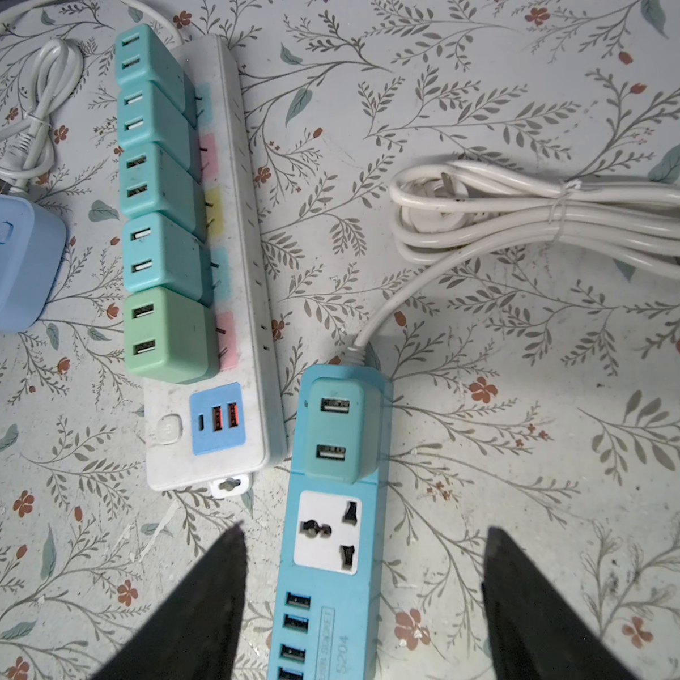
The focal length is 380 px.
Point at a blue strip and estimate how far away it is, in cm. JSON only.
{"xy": [357, 636], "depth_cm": 18.4}
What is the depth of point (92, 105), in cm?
34.6
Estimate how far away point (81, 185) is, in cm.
32.8
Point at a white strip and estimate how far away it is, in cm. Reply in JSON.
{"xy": [250, 236], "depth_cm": 25.6}
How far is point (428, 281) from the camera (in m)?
0.227
